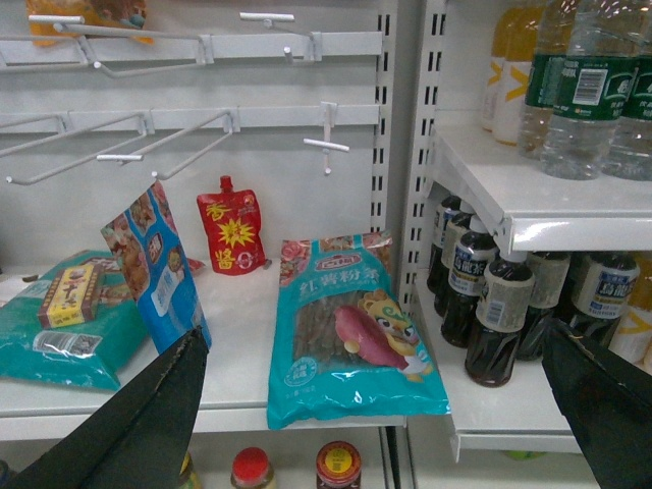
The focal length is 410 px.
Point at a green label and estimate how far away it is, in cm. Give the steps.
Location: (594, 84)
Endpoints: (594, 119), (596, 57)
Size in the image = √((596 − 594)² + (119 − 57)²) = 62 px
True size ≈ 5.6 cm
Depth = focal length × true size / size in the image = 410 × 5.6 / 62 = 37.0 cm
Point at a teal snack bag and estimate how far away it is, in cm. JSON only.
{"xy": [349, 356], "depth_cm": 48.7}
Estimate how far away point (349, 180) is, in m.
0.714
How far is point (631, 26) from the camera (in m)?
0.369
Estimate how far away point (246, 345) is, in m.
0.567
